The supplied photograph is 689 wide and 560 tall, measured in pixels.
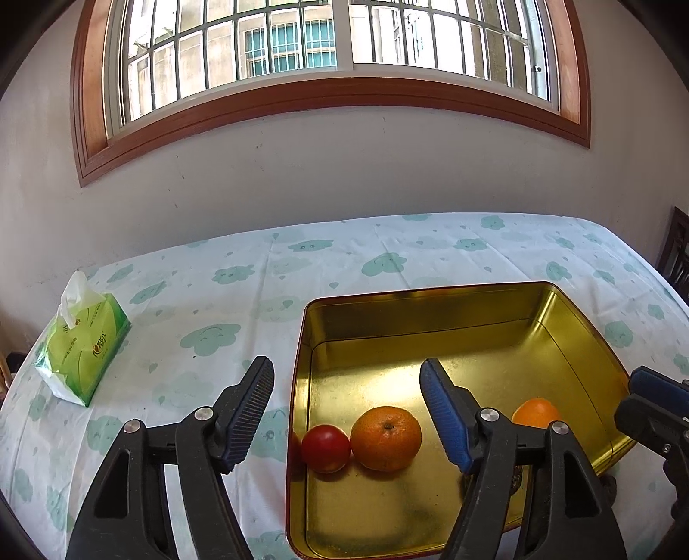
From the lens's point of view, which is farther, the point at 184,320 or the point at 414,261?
the point at 414,261

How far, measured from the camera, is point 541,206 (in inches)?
24.01

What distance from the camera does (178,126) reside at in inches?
16.32

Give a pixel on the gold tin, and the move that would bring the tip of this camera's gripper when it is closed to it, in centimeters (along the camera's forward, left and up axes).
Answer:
(573, 328), offset (4.3, -20.6, 0.2)

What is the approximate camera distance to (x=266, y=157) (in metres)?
0.499

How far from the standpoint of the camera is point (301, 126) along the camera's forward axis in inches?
18.54

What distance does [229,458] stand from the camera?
0.061 m

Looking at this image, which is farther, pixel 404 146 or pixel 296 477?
pixel 404 146

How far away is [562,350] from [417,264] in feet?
0.698

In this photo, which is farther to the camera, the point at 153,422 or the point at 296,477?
the point at 153,422

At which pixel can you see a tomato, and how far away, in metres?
(325, 448), 0.129 metres

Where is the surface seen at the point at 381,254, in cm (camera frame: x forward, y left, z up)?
(36.5, -4.8, 5.2)

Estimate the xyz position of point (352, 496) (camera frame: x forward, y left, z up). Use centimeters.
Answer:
(12.4, -0.4, -12.3)

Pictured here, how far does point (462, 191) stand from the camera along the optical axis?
57.8 cm

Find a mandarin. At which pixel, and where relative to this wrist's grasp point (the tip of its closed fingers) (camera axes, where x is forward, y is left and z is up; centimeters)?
[386,438], offset (-0.2, -2.2, -4.6)

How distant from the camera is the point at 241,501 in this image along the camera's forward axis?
0.390ft

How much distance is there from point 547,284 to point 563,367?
8.1 cm

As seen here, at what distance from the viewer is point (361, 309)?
212 millimetres

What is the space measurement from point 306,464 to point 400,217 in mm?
432

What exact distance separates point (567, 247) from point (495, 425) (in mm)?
501
